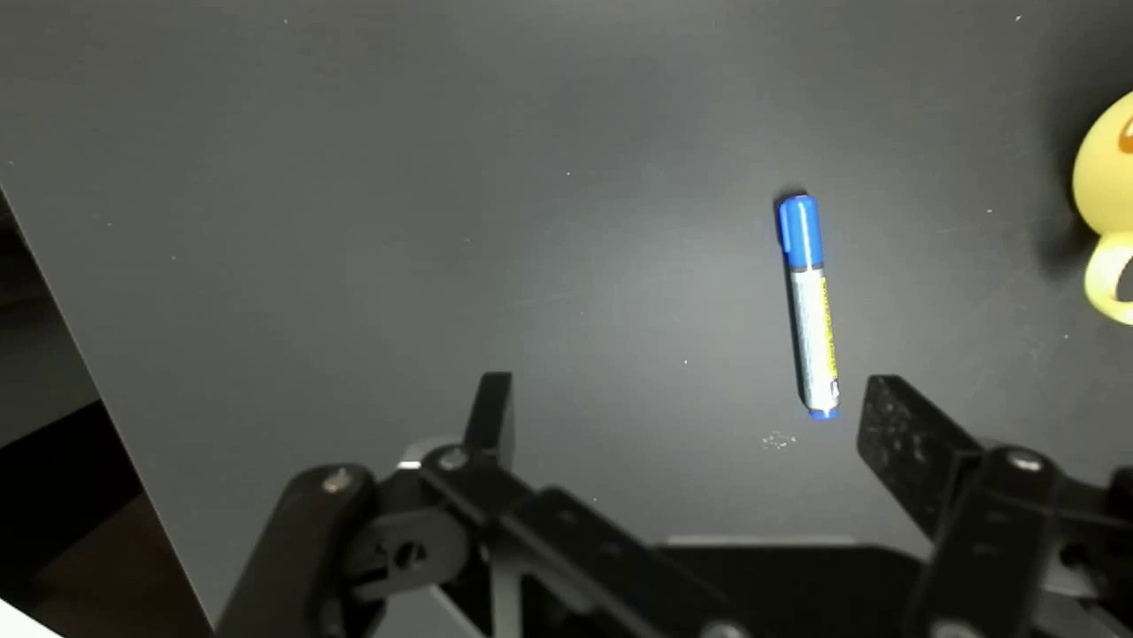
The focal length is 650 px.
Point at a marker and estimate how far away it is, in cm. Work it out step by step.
Location: (810, 311)
Endpoints: (794, 194), (821, 418)
Span in pixels = √((821 - 794)² + (418 - 194)²) = 226 px
Actual span ≈ 13.2 cm
Distance from the camera = focal length × actual span / span in pixels = 650 × 13.2 / 226 = 38.0 cm
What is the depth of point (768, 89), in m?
0.34
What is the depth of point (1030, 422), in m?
0.39
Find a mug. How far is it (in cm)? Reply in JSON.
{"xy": [1106, 168], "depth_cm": 31.7}
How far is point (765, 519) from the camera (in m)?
0.42
